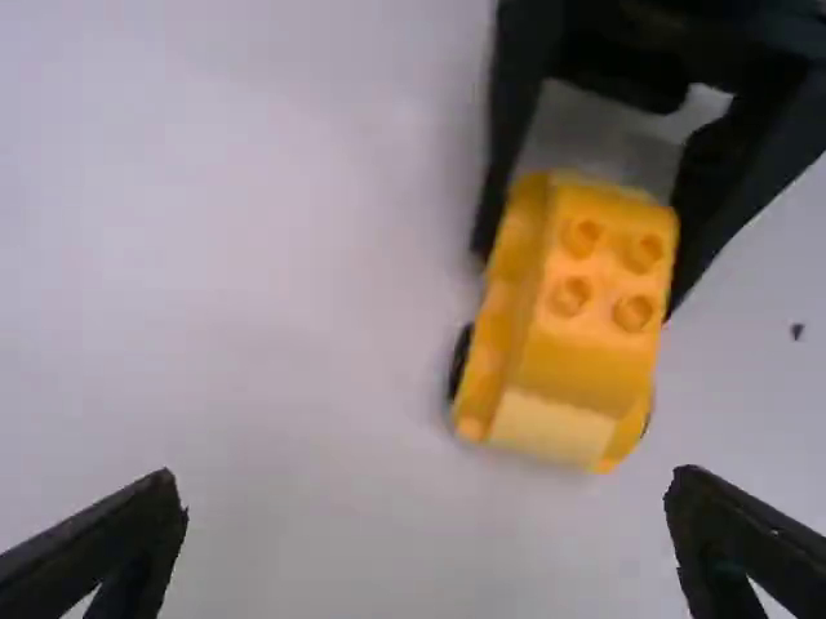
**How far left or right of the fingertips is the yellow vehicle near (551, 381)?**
right: 3.4 cm

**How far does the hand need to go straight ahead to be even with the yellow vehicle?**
approx. 4.6 cm

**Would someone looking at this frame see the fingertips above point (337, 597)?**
yes

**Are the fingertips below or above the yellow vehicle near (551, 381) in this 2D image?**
below

